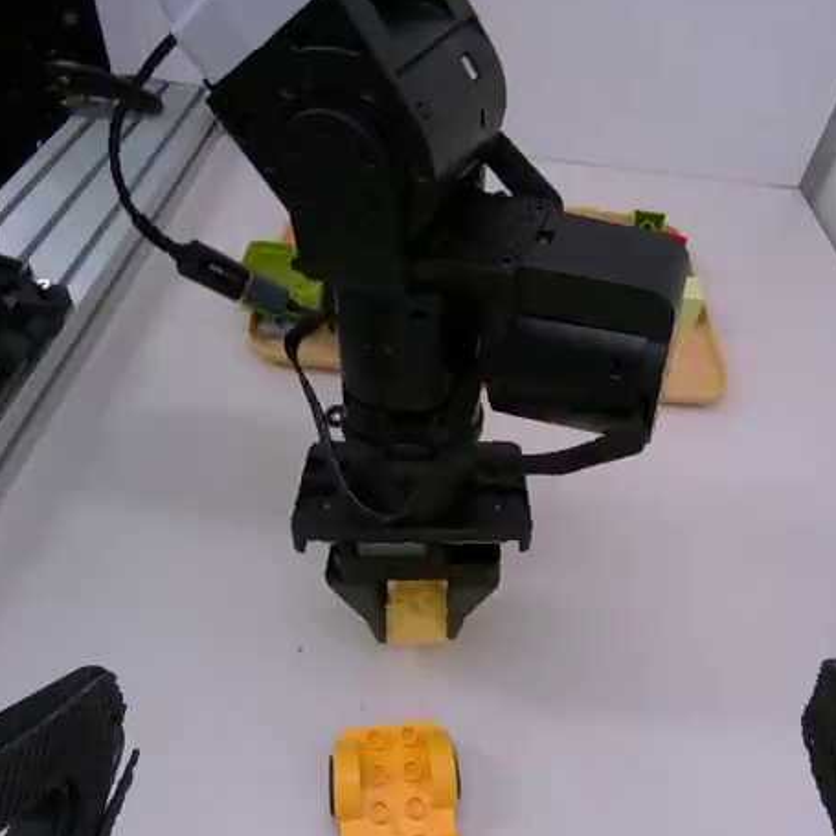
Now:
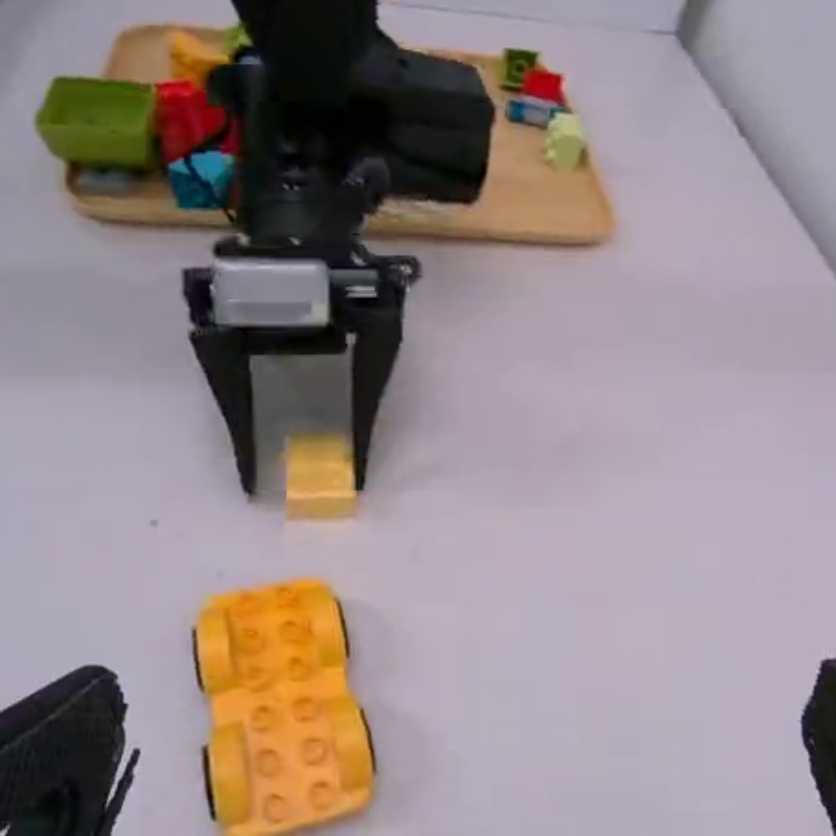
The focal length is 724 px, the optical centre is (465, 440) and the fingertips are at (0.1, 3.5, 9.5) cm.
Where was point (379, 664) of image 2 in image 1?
[485, 808]
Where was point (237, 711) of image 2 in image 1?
out of view
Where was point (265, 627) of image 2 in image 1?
[390, 764]
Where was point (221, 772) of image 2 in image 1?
out of view
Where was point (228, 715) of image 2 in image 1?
out of view
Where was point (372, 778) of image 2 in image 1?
out of view
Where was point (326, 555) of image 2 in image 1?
[445, 697]
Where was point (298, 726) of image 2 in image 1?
out of view
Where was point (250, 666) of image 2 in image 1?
[375, 799]
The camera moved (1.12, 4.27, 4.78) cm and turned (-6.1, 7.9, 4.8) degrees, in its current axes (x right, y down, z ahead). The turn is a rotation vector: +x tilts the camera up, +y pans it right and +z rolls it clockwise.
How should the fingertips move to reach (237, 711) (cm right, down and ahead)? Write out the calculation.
In image 1: out of view, so can't triangulate
Depth ≈ 27.0 cm
Right of the camera = (x - centre x) × depth / focal length = (237 - 465) × 27.0 / 724 = -8.5 cm
Down from the camera = (y - centre y) × depth / focal length = (711 - 440) × 27.0 / 724 = 10.1 cm
From the fingertips = (right, down, depth) - fingertips = (-8.5, 10.1, 27.0) - (0.1, 3.5, 9.5) = (-8.6, 6.6, 17.5) cm
Between the fingers? no
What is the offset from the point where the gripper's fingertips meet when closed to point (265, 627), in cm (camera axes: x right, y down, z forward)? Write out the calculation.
In image 1: (390, 764)
Lens distortion: small
With the camera's turn undone = (390, 764) rotated by (6.1, -7.9, -4.8) degrees = (316, 690)
Shift in y = 690 - 627 = 63 px
Pixels from centre = 690 - 440 = 250 px
Depth = (focal length × move down - pixels from centre × move ahead) / shift = (724 × 4.27 - 250 × 4.78) / 63 = (3091.48 - 1195) / 63 = 1896.48 / 63 = 30.1 cm
Right of the camera = (x - centre x) × depth / focal length = (265 - 465) × 30.1 / 724 = -8.3 cm
Down from the camera = (y - centre y) × depth / focal length = (627 - 440) × 30.1 / 724 = 7.8 cm
From the fingertips = (right, down, depth) - fingertips = (-8.3, 7.8, 30.1) - (0.1, 3.5, 9.5) = (-8.4, 4.3, 20.6) cm
Between the fingers? no
